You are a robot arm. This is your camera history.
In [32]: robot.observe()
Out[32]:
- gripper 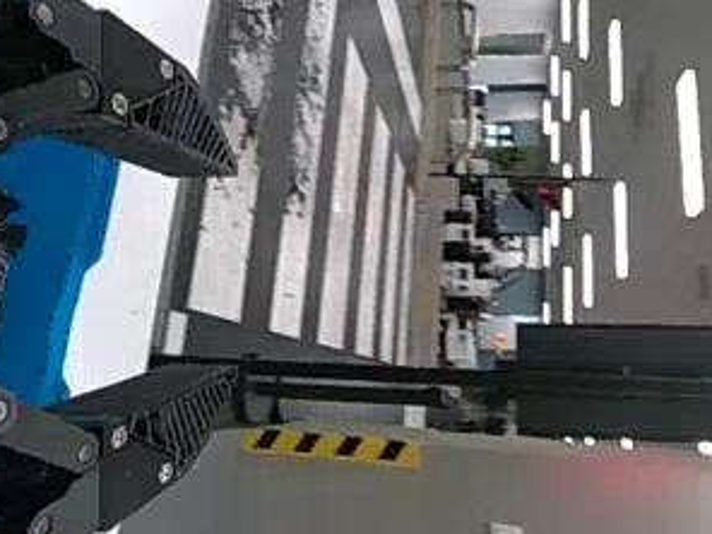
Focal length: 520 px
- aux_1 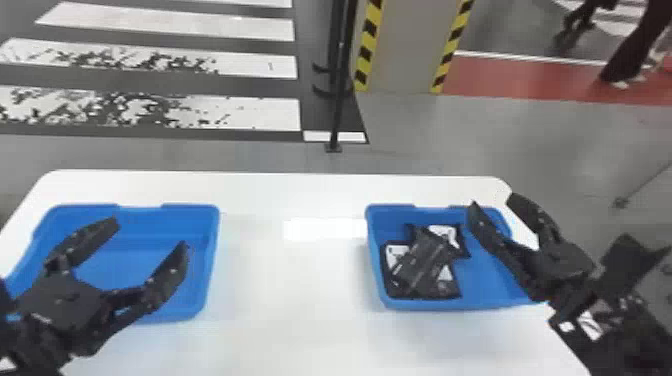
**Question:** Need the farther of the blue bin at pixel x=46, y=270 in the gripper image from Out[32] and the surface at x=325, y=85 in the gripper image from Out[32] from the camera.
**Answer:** surface at x=325, y=85 in the gripper image from Out[32]

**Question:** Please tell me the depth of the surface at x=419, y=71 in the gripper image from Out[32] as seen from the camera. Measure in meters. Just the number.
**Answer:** 6.99

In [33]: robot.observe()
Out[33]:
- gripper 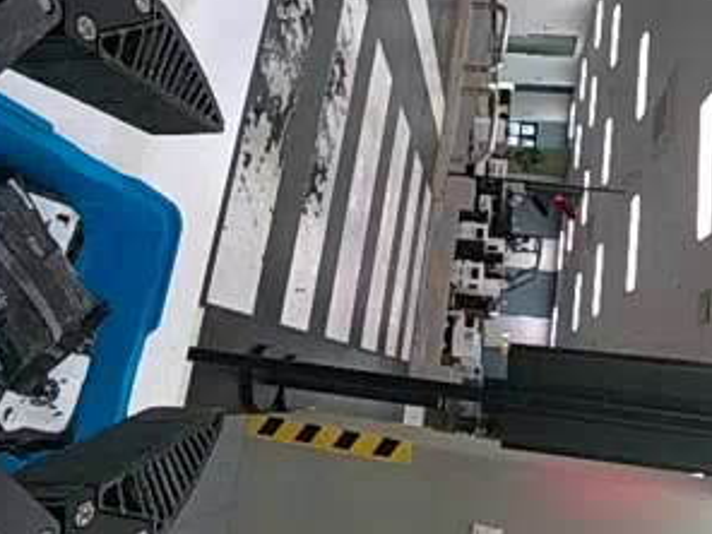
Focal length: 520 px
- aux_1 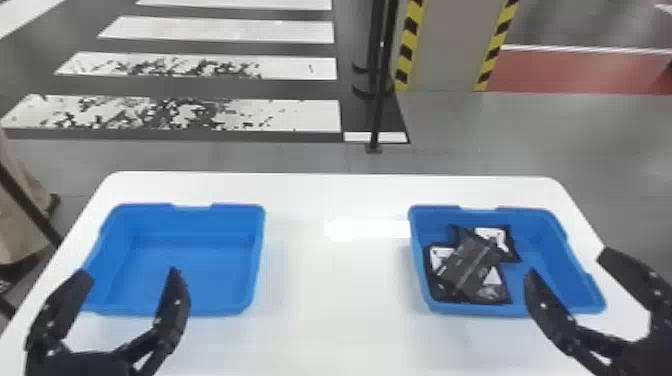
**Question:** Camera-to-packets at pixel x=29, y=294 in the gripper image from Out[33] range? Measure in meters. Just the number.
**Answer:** 0.37

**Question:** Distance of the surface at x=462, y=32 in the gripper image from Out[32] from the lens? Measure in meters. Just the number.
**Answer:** 8.41

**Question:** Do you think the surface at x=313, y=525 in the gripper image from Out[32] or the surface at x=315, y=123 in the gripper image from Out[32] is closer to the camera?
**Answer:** surface at x=313, y=525 in the gripper image from Out[32]

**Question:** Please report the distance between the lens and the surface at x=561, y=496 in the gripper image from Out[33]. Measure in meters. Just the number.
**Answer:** 2.11

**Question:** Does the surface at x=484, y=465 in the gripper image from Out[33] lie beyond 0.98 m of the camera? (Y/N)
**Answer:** Y.

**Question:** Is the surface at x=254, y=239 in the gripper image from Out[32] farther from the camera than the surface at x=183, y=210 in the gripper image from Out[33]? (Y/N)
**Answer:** Y.

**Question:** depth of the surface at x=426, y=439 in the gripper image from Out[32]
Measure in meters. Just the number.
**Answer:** 2.35

